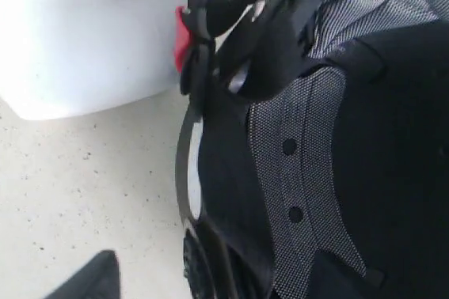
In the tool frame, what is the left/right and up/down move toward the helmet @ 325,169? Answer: It's 8.2 cm to the right and 2.8 cm down in the gripper's frame.
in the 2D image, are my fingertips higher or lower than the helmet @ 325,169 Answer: In the 2D image, the fingertips appear lower than the helmet @ 325,169.
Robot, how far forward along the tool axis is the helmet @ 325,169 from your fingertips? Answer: 17.4 cm forward.
